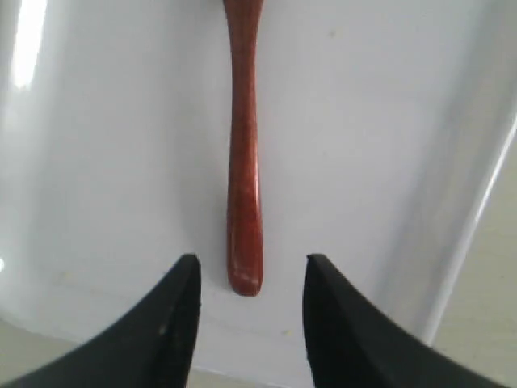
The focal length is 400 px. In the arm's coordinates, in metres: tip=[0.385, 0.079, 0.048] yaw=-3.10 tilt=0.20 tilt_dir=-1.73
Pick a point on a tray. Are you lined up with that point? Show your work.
Tray: pixel (122, 162)
Spot straight below the gripper: (249, 233)
Gap right in the picture ≈ -0.053 m
Gap up in the picture ≈ 0.029 m
Picture right, in the arm's axes = (cos(yaw), sin(yaw)) = (cos(-3.10), sin(-3.10)) = (-0.999, -0.042)
Picture up, in the arm's axes = (-sin(yaw), cos(yaw)) = (0.042, -0.999)
Move = gap right × picture right + gap up × picture up = -0.053 × (-0.999, -0.042) + 0.029 × (0.042, -0.999) = (0.054, -0.027) m
Target = tip + move = (0.385, 0.079) + (0.054, -0.027) = (0.439, 0.052) m
Distance to move = √(0.054² + (-0.027)²) = 0.060 m
Lined up (within 0.02 m)? 0.060 ≥ 0.02, so no
